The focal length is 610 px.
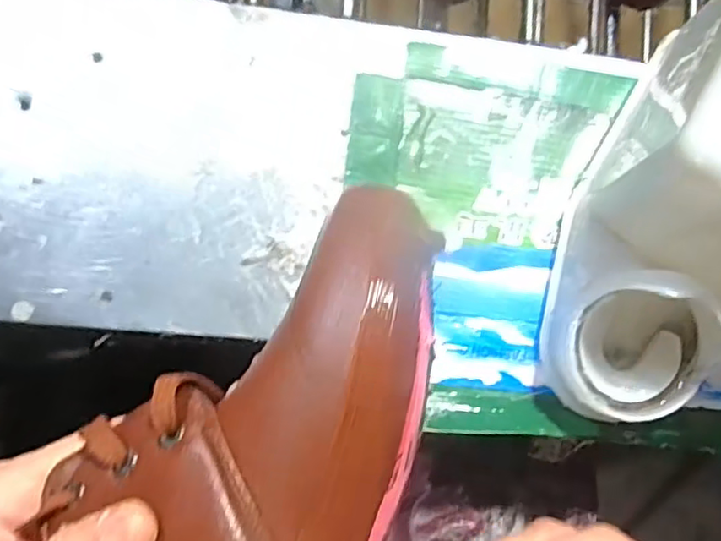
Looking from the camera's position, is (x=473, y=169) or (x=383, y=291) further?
(x=473, y=169)

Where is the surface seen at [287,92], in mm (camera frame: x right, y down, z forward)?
(-40, -110, 423)

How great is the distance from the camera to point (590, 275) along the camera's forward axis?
1.124 feet

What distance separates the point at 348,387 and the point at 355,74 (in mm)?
251

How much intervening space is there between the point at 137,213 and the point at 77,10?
0.126 meters

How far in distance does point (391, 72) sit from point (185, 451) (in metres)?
0.271

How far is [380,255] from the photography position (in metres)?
0.240

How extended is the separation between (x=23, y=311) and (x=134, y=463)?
0.203m

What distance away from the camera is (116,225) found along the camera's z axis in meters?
0.425

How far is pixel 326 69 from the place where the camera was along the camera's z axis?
1.375 feet

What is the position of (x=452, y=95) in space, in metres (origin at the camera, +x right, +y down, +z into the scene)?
(0.063, -0.111, 0.407)

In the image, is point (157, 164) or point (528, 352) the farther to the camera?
point (157, 164)

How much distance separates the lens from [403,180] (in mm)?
402

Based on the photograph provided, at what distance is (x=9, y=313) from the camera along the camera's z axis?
0.414 meters

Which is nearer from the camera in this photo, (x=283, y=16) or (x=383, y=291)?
(x=383, y=291)

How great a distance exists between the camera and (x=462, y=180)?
0.401 meters

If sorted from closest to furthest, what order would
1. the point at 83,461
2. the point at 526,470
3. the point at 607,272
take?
the point at 83,461
the point at 607,272
the point at 526,470

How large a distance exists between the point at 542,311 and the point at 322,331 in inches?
7.70

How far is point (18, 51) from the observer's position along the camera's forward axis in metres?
0.442

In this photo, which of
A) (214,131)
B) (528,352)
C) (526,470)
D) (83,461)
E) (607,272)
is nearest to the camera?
(83,461)

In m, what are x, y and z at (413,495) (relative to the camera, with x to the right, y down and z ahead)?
(0.044, 0.183, 0.482)

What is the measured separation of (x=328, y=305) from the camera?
0.238 meters

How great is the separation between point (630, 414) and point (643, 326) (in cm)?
6.5
